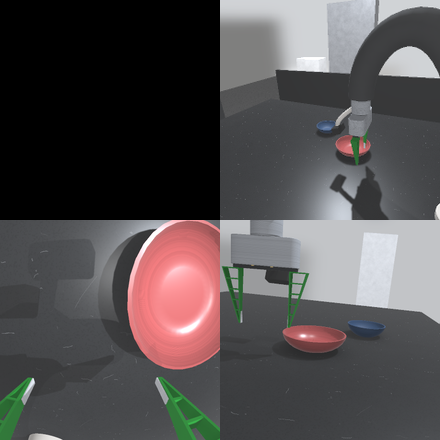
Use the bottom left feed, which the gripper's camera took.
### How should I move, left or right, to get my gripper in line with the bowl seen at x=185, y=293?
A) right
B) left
A) right

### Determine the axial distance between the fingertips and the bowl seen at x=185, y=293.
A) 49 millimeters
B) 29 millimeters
A) 49 millimeters

